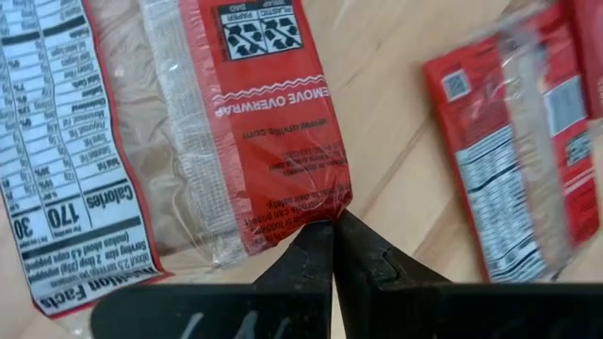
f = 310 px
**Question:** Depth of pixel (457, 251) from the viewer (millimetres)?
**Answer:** 190 mm

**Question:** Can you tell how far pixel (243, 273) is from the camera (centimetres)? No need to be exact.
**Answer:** 15 cm

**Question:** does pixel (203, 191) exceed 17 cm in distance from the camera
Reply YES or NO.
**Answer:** NO

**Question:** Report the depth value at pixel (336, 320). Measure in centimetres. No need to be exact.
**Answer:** 17 cm

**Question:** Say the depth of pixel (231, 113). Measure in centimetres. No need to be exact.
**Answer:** 9 cm

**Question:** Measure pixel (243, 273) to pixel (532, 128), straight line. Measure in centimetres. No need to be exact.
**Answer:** 18 cm

